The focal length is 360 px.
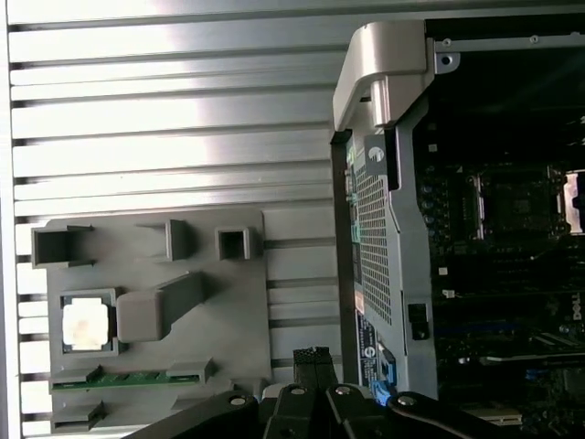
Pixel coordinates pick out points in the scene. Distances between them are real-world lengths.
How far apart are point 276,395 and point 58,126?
0.382 meters

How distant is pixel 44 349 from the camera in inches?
14.33

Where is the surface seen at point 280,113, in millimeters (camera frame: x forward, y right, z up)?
(371, -11, 112)

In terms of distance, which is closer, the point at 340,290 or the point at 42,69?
the point at 340,290

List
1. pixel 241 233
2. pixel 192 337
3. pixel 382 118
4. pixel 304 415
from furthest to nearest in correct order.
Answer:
pixel 192 337 > pixel 241 233 > pixel 382 118 > pixel 304 415

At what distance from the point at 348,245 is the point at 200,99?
0.211m

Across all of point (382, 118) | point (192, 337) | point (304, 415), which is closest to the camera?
point (304, 415)

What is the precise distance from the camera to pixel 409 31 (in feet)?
0.657

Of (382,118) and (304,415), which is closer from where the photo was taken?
(304,415)

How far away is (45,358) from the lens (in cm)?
36.4

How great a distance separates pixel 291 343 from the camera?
0.364 metres

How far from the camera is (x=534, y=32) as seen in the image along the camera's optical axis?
0.202 metres

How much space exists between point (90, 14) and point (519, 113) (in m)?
0.447

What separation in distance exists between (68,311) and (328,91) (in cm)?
33.6

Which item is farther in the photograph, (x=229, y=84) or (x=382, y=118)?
(x=229, y=84)

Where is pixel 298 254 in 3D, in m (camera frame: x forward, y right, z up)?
(0.367, 0.008, -0.032)

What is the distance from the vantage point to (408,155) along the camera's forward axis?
0.704ft

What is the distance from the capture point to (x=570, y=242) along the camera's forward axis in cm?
34.7

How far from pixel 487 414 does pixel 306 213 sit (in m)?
0.254

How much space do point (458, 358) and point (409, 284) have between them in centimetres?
13.3

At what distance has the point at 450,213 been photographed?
34.4 centimetres

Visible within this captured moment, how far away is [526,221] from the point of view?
0.346 meters

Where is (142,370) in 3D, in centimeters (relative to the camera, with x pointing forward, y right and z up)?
(35.7, -14.7, -14.6)
